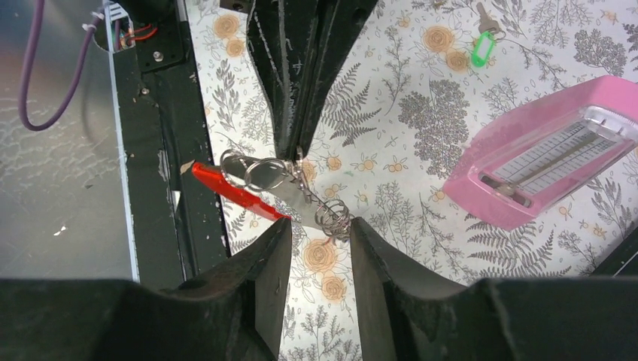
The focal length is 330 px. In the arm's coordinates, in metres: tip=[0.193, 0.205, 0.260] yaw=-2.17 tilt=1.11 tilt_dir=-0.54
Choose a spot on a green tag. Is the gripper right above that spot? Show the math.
Green tag: pixel (486, 43)
Where the gripper would land: (347, 246)
Error right in the picture: about 0.189 m
Error up in the picture: about 0.262 m
Picture right, in the arm's axes = (cos(yaw), sin(yaw)) = (cos(-2.17), sin(-2.17)) = (-0.564, -0.826)
Picture up, in the arm's axes = (-sin(yaw), cos(yaw)) = (0.826, -0.564)
Move = error right * picture right + error up * picture up = 0.189 * (-0.564, -0.826) + 0.262 * (0.826, -0.564) = (0.110, -0.304) m
Target = tip + move = (0.193, 0.205) + (0.110, -0.304) = (0.303, -0.099) m
Distance to move = sqrt(0.110^2 + (-0.304)^2) = 0.323 m
Lined up (within 0.02 m)? 0.323 >= 0.02, so no
